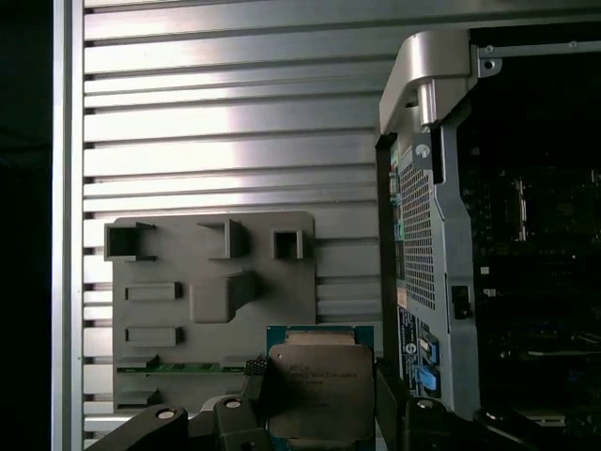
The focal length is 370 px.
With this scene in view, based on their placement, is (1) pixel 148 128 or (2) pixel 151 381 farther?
(1) pixel 148 128

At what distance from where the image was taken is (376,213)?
396 mm

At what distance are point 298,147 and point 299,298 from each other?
162 millimetres

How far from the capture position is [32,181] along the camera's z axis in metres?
1.297

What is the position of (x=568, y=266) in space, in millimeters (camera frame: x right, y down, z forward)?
(262, 36, 357)

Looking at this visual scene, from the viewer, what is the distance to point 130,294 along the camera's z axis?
39.1 cm

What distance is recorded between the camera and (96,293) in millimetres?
410

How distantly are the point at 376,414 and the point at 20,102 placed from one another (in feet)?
5.466

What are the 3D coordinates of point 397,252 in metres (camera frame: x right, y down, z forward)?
(0.096, 0.022, 0.362)

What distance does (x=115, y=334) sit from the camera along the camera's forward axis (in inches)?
15.67

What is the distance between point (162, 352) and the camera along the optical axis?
394 millimetres

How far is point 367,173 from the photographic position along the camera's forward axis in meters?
0.399

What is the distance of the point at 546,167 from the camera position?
0.365 metres

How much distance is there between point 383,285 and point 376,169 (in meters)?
0.122

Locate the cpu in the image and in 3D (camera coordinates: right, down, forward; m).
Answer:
(319, 389), at (0.009, 0.065, 0.150)

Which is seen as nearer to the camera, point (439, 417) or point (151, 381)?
point (439, 417)

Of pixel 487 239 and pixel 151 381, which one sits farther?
pixel 151 381

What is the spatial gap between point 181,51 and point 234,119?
0.102 meters
